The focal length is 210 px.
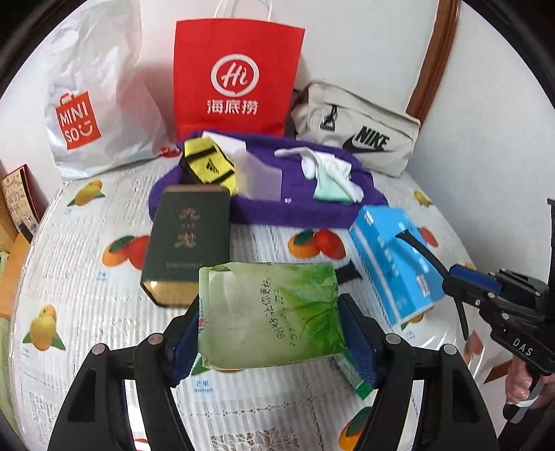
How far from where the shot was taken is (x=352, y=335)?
8.6 cm

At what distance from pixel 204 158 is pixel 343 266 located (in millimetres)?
243

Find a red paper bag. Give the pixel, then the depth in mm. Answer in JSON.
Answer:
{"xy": [239, 80], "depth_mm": 298}

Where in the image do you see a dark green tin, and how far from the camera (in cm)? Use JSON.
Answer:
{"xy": [187, 239], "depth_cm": 17.6}

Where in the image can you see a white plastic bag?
(90,104)

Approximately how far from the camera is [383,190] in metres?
0.422

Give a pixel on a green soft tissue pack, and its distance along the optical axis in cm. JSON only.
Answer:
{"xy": [277, 295], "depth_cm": 9.9}

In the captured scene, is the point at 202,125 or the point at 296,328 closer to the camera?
the point at 296,328

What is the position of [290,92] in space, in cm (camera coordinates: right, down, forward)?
(3.1, -28.4, 33.5)

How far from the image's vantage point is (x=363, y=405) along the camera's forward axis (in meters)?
0.158

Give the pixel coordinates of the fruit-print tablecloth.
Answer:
[86,312]

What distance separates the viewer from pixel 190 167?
25.6 cm

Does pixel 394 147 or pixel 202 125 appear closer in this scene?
pixel 202 125

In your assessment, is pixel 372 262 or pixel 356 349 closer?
pixel 356 349

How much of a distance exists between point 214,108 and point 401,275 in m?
0.407

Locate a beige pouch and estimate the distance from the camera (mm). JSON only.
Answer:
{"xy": [357, 128], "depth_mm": 397}

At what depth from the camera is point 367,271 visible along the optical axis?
27.2cm

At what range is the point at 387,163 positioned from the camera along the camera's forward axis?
44.9 cm

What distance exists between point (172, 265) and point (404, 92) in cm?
80.4

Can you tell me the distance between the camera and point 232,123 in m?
0.367

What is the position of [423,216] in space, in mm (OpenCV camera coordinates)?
(344, -57, 400)

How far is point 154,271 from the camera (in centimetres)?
15.3

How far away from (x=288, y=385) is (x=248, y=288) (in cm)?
13.6
